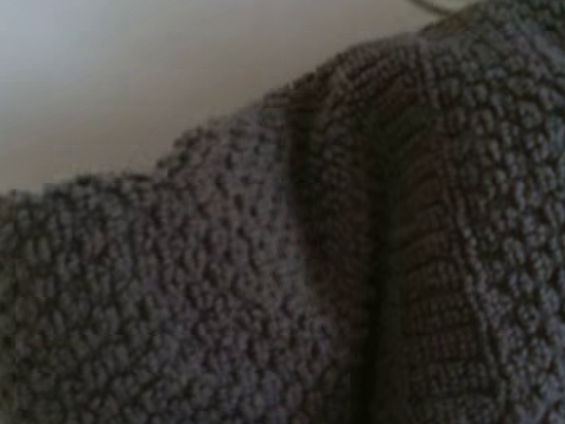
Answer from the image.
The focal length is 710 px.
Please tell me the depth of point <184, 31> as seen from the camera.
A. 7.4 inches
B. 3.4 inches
A.
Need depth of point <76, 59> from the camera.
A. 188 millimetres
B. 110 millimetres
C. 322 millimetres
A.
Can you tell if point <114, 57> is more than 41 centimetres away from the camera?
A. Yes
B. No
B.
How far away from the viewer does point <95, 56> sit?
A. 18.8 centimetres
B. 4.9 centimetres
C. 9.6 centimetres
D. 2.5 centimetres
A.
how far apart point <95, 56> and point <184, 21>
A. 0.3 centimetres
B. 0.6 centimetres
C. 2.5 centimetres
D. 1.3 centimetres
C.
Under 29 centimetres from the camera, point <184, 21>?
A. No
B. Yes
B.
